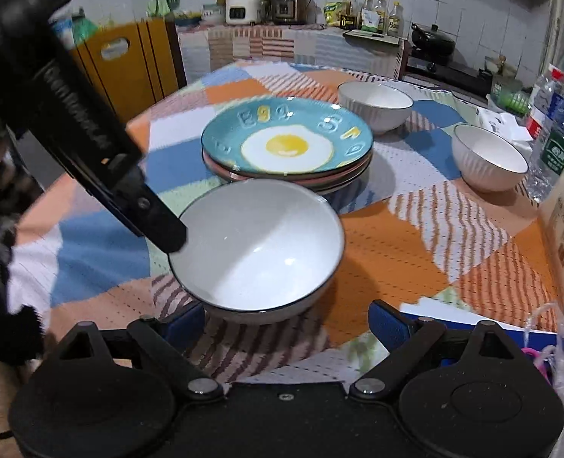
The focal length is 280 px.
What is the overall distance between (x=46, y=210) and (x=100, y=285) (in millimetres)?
203

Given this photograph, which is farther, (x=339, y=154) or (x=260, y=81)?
(x=260, y=81)

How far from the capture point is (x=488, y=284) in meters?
0.219

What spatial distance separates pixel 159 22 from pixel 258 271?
0.851m

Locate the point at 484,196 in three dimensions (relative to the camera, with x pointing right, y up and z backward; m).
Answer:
(0.273, 0.046, -0.310)

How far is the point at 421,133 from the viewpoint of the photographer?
42.4 centimetres

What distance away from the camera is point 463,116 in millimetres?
503

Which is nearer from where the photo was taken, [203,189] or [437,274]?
[437,274]

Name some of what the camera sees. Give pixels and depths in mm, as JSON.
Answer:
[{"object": "kitchen counter", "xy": [290, 40], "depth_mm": 1265}, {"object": "blue fried-egg plate", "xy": [288, 139], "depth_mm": 348}]

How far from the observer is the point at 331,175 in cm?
26.0

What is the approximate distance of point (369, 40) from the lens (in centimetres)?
111.8

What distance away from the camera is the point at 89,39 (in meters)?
0.468

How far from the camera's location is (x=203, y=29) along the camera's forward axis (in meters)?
1.417

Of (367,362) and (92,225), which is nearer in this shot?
(367,362)

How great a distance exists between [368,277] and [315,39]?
142.0cm

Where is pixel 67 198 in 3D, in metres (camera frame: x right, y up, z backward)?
(-0.308, 0.047, -0.320)

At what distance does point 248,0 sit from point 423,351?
6.264 feet

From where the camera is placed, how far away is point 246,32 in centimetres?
129.9
